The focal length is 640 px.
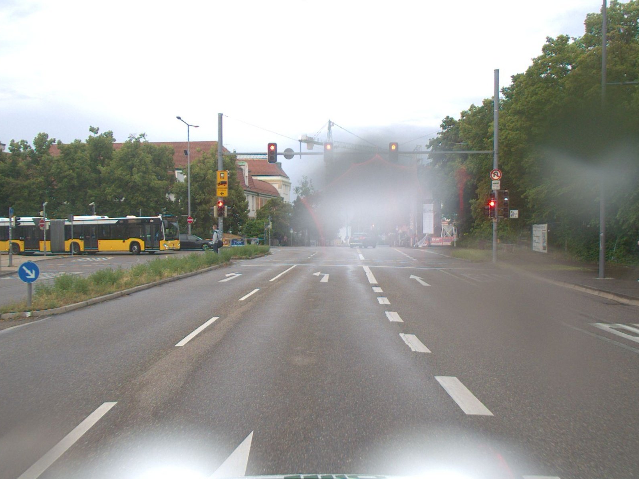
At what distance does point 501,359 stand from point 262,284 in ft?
36.4

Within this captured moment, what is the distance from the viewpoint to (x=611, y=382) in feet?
23.3

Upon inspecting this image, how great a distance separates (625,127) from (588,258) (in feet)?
30.3

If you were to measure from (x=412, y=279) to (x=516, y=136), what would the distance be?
671 inches

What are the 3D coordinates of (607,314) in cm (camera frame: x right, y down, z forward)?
(594, 147, 1349)

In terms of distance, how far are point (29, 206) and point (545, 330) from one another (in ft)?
250

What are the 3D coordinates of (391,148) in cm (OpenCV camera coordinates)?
(392, -472, 3507)

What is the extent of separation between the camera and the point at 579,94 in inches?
1297

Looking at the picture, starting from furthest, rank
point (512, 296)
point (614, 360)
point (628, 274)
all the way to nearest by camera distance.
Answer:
point (628, 274), point (512, 296), point (614, 360)

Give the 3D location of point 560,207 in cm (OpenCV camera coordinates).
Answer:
(1183, -150, 3205)

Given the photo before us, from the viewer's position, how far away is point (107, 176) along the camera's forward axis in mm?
77825

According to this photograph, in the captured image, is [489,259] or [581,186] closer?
[581,186]

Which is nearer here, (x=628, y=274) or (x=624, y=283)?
(x=624, y=283)

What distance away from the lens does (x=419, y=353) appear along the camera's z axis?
8.40 m

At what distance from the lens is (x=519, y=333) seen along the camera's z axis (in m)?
10.5

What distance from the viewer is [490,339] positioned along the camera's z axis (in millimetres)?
9808

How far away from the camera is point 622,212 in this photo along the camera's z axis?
77.8 ft

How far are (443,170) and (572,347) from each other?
59.6 meters

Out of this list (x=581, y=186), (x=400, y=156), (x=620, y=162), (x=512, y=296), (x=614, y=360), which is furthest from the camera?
(x=400, y=156)

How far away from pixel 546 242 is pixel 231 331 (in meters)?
35.1

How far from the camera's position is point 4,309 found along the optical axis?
14559mm

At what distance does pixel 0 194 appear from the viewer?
259 feet

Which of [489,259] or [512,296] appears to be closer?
[512,296]
